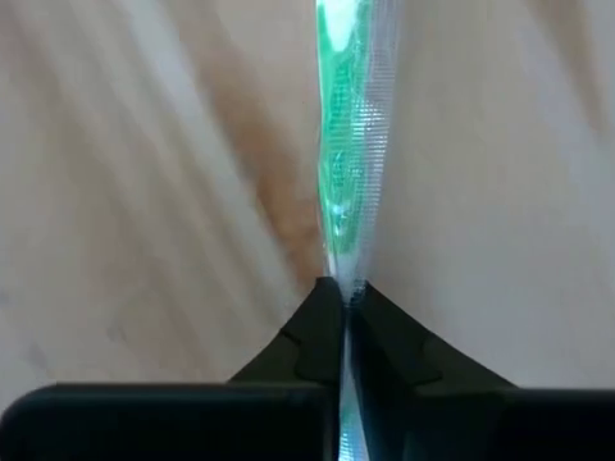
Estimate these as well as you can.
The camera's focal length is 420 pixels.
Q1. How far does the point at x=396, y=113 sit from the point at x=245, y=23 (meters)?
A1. Around 0.046 meters.

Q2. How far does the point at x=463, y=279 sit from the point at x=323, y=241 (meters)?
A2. Around 0.043 meters.

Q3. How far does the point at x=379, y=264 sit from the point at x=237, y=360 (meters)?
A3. Around 0.045 meters.

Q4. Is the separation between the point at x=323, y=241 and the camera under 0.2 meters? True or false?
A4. True.

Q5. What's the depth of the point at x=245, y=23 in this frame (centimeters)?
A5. Around 10.5 centimeters.

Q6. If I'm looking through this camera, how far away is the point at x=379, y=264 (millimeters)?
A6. Around 114 millimeters.

